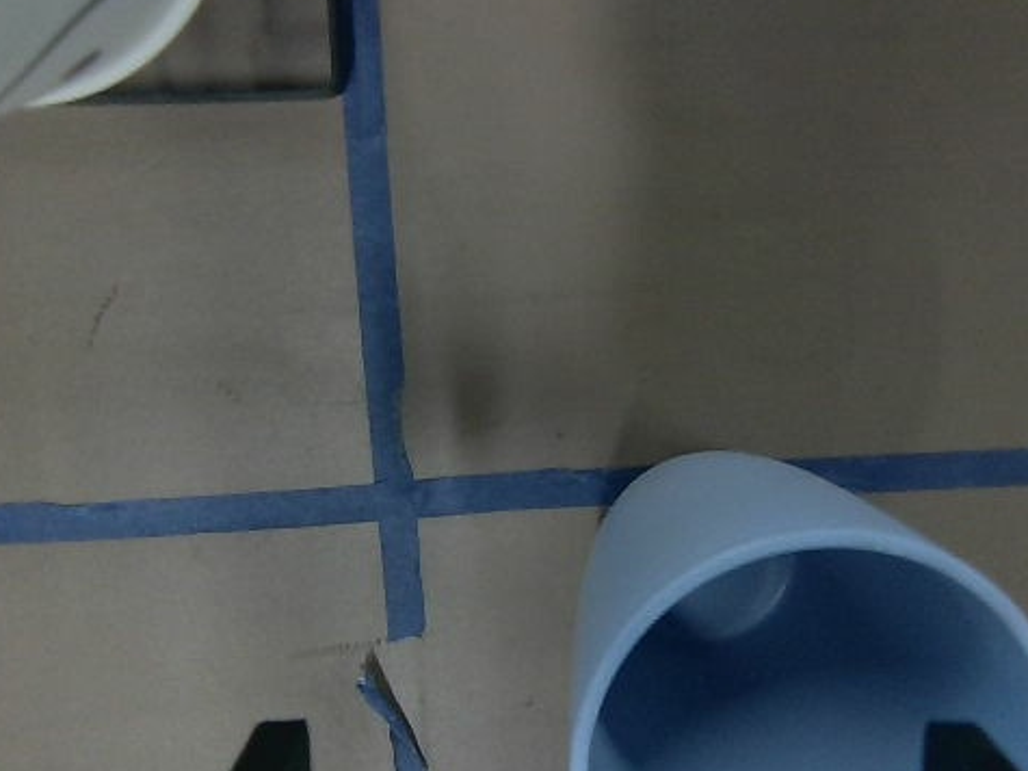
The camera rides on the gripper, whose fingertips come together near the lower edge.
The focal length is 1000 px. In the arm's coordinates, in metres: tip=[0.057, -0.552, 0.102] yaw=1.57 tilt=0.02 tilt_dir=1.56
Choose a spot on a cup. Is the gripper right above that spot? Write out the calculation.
Cup: at (773, 646)
Where the gripper would land: (608, 741)
Offset right in the image ≈ 0.049 m
Offset up in the image ≈ -0.021 m (measured in the arm's xy plane; from this camera angle, the point appears above the landing spot)
Image right, in the arm's axes = (cos(yaw), sin(yaw)) = (cos(1.57), sin(1.57)) = (0.001, 1.000)
Image up, in the arm's axes = (-sin(yaw), cos(yaw)) = (-1.000, 0.001)
Move = offset right × image right + offset up × image up = 0.049 × (0.001, 1.000) + (-0.021) × (-1.000, 0.001) = (0.021, 0.049) m
Goal = tip + move = (0.057, -0.552) + (0.021, 0.049) = (0.078, -0.503) m
Distance to move = √(0.021² + 0.049²) = 0.053 m
Lined up (within 0.02 m)? 0.053 ≥ 0.02, so no
